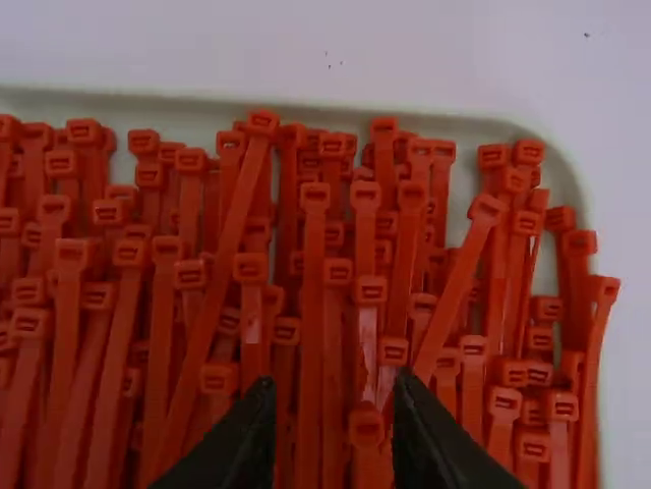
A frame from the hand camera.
Q: Estimate the camera's range to the spot at pixel (x=461, y=127). Measure in inches.
A: Around 5.5in.
Q: camera to the spot at pixel (x=556, y=56) distance pls
Measure in inches.
A: Around 6.3in.
Q: Checking: how far is the spot at pixel (x=85, y=215) from my camera right now? Measure in inches.
A: Around 4.9in.
Q: What is the direct line distance between the spot at pixel (x=556, y=56) and the spot at pixel (x=85, y=215)? Measure in inches.
A: Around 7.3in.
Q: The spot at pixel (x=461, y=127) from the spot at pixel (x=502, y=254), distance? Measure in inches.
A: Around 1.9in.
